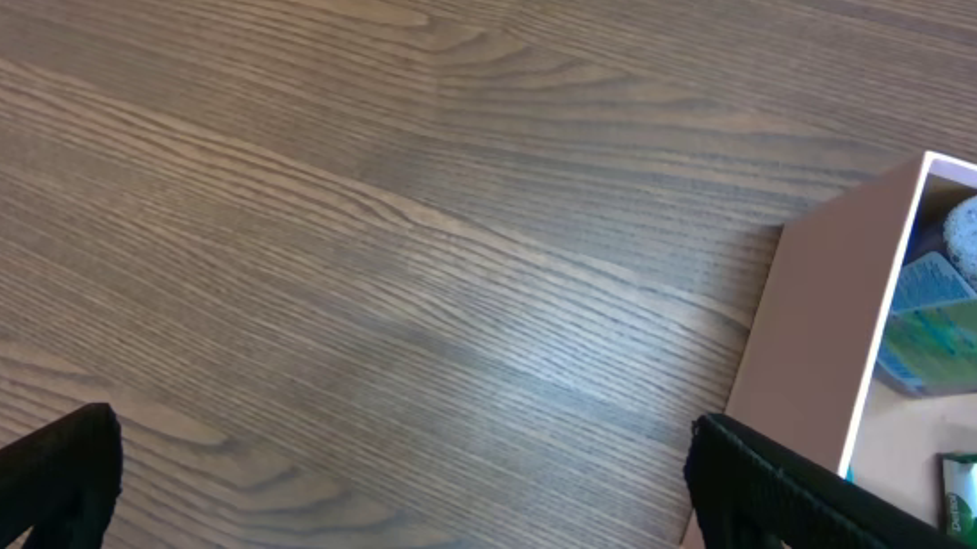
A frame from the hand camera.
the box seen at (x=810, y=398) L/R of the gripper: right
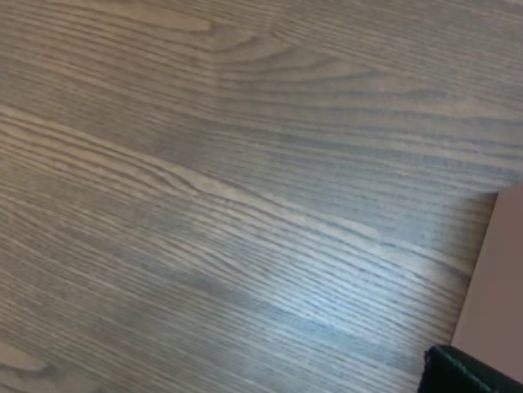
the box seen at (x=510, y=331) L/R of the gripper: right
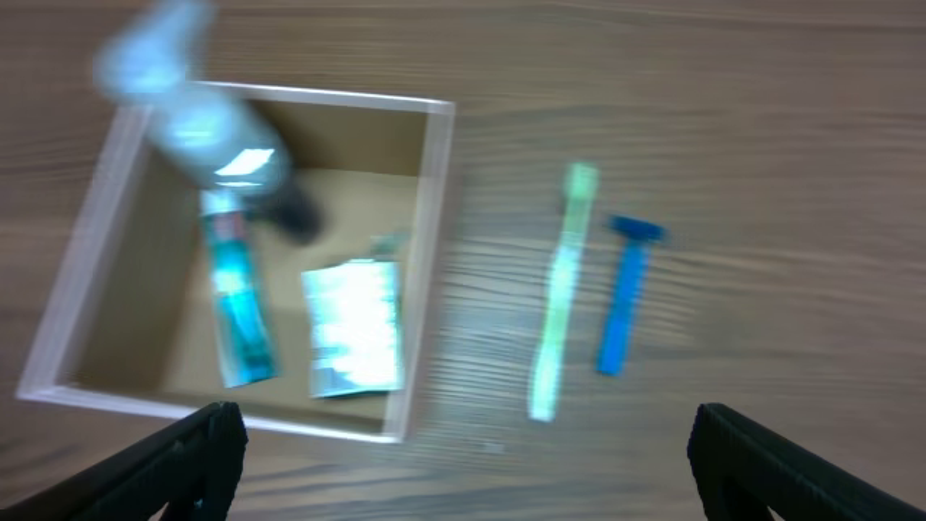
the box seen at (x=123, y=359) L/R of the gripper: left
